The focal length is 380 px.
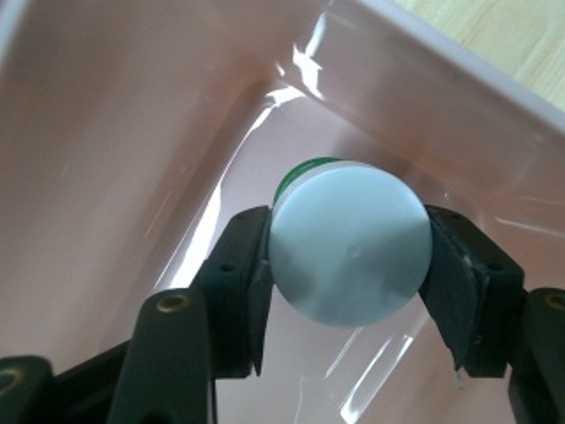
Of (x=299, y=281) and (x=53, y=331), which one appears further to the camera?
(x=53, y=331)

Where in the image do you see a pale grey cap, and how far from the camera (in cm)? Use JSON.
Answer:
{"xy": [346, 244], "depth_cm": 8.3}

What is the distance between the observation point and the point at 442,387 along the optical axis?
20.3 cm

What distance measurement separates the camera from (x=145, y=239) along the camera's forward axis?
0.694 ft

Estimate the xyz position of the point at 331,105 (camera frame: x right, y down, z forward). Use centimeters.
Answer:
(2.5, -5.3, 19.1)

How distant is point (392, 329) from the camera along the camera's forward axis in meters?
0.202

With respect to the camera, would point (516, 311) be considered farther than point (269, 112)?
No

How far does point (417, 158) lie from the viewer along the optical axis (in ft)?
0.607

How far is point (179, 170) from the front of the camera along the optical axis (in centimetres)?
20.5

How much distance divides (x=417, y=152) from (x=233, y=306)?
0.461 feet

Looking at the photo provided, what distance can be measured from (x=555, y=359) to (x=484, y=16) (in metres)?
0.184

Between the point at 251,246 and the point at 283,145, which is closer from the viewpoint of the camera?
the point at 251,246

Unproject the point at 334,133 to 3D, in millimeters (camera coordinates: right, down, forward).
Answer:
(27, -40, 193)

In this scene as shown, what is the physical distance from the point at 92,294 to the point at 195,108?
11.1 centimetres

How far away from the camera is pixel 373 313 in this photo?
0.085 metres

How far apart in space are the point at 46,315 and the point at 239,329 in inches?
6.53

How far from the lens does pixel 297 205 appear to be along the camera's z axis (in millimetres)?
84

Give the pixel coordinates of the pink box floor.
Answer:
(94,219)

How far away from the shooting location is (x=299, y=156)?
0.197 metres
